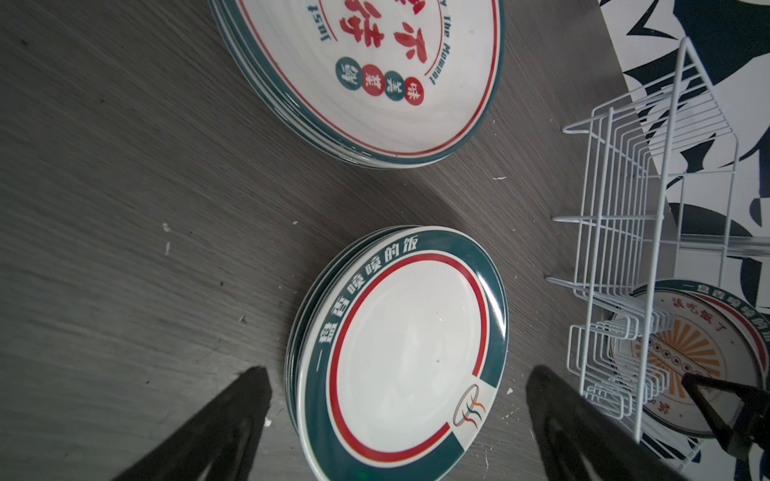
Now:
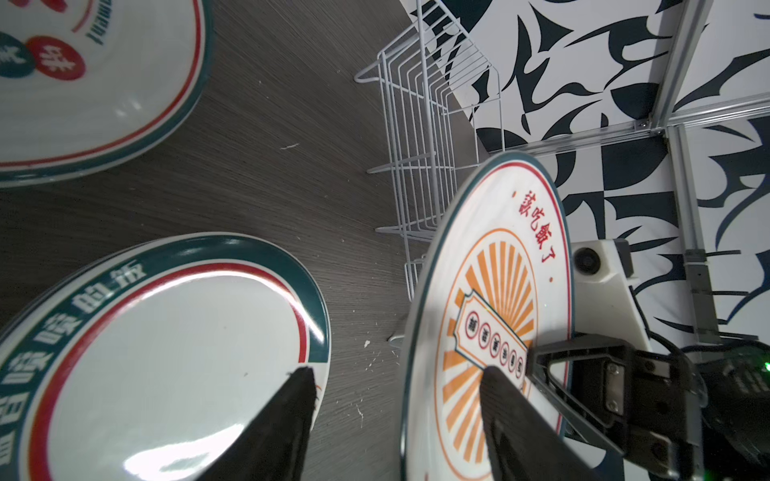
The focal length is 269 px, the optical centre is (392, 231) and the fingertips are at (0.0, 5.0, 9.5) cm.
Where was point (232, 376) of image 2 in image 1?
[430, 356]
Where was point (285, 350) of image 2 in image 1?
[466, 354]
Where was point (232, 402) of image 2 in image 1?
[424, 379]
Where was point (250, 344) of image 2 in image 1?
[445, 335]
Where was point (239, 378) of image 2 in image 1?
[433, 361]
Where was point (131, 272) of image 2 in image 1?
[411, 243]
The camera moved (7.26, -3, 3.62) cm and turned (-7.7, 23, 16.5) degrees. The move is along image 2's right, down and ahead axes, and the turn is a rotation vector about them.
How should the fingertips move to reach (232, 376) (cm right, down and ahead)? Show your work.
Same point in image 1: (430, 356)
Lens distortion: small
Corrected for the turn = (430, 356) rotated by (7.7, -23, -16.5) degrees = (350, 315)
Disparity in x = 350 - 232 = 118 px
Pixels from centre = 350 - 392 = -42 px
Depth = (focal length · move right - pixels from centre · move ahead) / disparity = (269 · 7.26 - (-42) · 3.62) / 118 = (1952.94 - (-152.04)) / 118 = 2104.98 / 118 = 17.8 cm
Right of the camera ≈ -10.6 cm
Down from the camera ≈ 9.0 cm
From the fingertips = (right, down, depth) - fingertips = (-10.6, 9.0, 17.8) - (0.0, 5.0, 9.5) = (-10.6, 4.0, 8.3) cm
Between the fingers? no
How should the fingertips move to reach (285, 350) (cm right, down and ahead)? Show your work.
Same point in image 1: (466, 354)
Lens distortion: small
Corrected for the turn = (466, 354) rotated by (7.7, -23, -16.5) degrees = (381, 300)
Disparity in x = 381 - 285 = 96 px
Pixels from centre = 381 - 392 = -11 px
Depth = (focal length · move right - pixels from centre · move ahead) / disparity = (269 · 7.26 - (-11) · 3.62) / 96 = (1952.94 - (-39.82)) / 96 = 1992.76 / 96 = 20.8 cm
Right of the camera ≈ -8.2 cm
Down from the camera ≈ 8.6 cm
From the fingertips = (right, down, depth) - fingertips = (-8.2, 8.6, 20.8) - (0.0, 5.0, 9.5) = (-8.2, 3.6, 11.3) cm
Between the fingers? no
